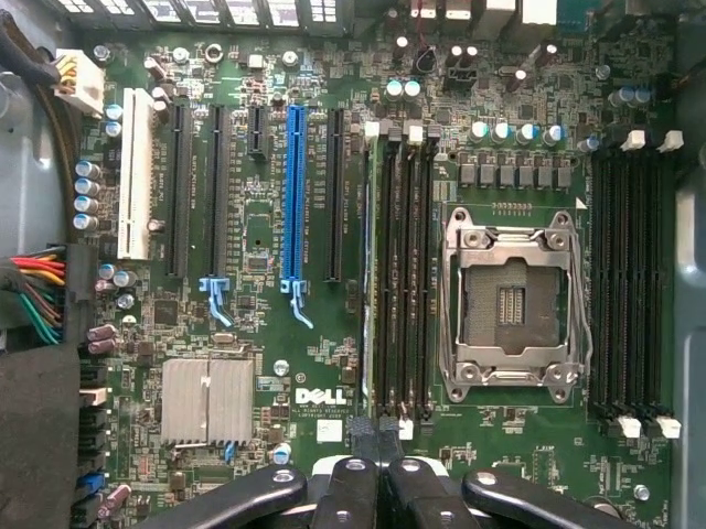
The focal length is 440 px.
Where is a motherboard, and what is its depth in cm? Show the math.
Position in the image: (342, 230)
Edge pixels: (100, 266), (667, 266)
Span in pixels = 667 − 100 = 567 px
Physical span ≈ 30.4 cm
Depth = focal length × physical span / span in pixels = 440 × 30.4 / 567 = 23.6 cm
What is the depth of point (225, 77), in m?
0.23
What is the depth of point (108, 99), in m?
0.23
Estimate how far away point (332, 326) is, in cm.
23.2
